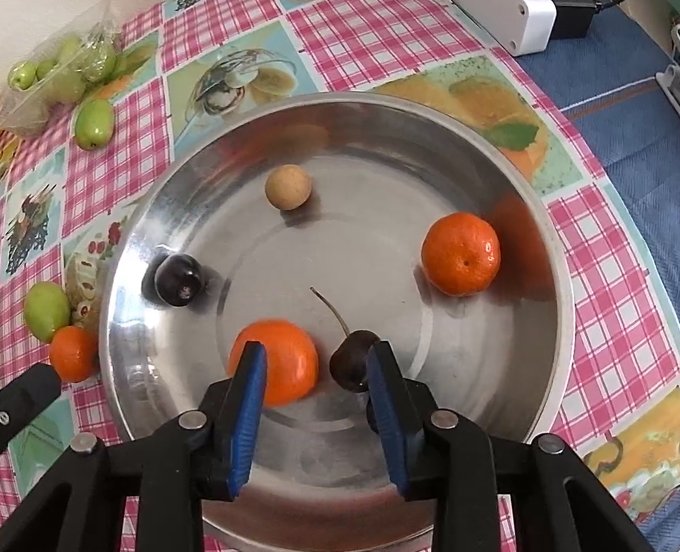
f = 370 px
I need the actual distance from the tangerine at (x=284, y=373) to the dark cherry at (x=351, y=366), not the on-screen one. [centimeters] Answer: Around 2.8cm, point to point.
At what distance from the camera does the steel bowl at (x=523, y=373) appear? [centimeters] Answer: Approximately 14.1cm.
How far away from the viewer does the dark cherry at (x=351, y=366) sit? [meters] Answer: About 0.151m from the camera.
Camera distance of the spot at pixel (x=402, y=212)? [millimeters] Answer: It's about 188mm away.
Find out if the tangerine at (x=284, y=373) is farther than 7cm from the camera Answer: yep
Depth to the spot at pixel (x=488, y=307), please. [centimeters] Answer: 16.5cm, roughly.
